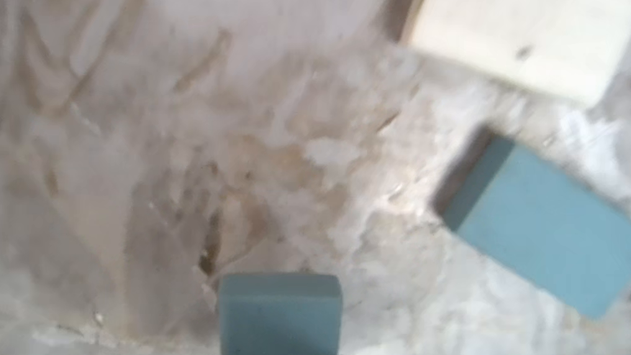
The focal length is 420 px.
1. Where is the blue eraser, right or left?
Right.
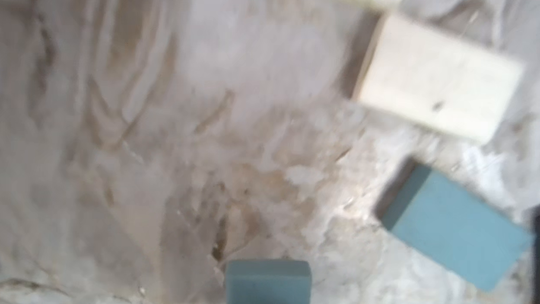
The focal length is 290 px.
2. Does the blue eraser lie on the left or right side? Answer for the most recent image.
Right.
